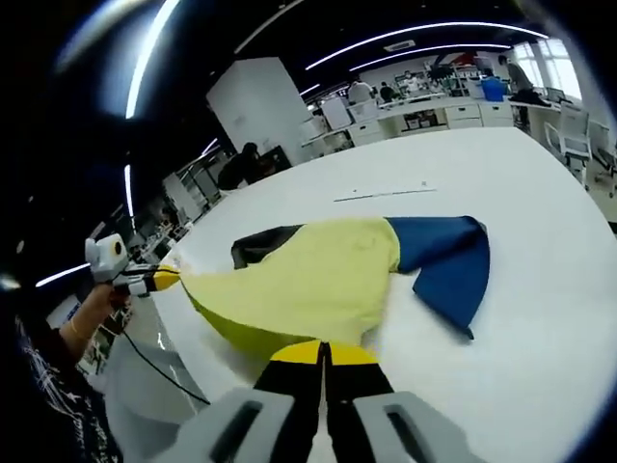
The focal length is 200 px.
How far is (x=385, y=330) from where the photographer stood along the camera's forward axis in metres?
0.228

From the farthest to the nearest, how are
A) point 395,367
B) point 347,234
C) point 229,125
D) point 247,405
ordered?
1. point 229,125
2. point 347,234
3. point 395,367
4. point 247,405

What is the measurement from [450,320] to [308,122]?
2.686 meters

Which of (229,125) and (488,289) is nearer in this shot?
(488,289)

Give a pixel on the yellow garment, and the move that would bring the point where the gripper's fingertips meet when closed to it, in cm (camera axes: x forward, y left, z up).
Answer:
(308, 275), offset (23.2, 3.0, 0.4)

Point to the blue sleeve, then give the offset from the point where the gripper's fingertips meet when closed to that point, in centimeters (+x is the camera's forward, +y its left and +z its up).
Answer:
(448, 260), offset (12.3, -17.5, 3.5)

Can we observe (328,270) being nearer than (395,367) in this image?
No

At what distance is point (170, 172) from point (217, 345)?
21.623ft

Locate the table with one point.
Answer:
(540, 183)

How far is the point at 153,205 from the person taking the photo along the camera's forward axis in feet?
14.262

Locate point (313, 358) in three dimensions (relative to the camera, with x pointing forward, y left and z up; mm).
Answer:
(88, 3, -54)

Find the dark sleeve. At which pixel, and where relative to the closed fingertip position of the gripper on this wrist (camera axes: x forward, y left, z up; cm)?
(259, 243), offset (38.7, 16.7, 6.3)

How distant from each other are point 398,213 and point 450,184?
0.533 ft

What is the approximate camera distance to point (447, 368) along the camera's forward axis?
0.153 metres

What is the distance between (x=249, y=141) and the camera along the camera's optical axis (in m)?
2.712

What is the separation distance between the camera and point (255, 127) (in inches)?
99.08

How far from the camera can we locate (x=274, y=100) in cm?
240.8

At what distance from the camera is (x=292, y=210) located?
672 mm

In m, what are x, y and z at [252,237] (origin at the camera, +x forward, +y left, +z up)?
(0.523, 0.180, 0.024)

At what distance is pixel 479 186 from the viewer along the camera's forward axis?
336 millimetres

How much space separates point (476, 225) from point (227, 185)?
245.5cm
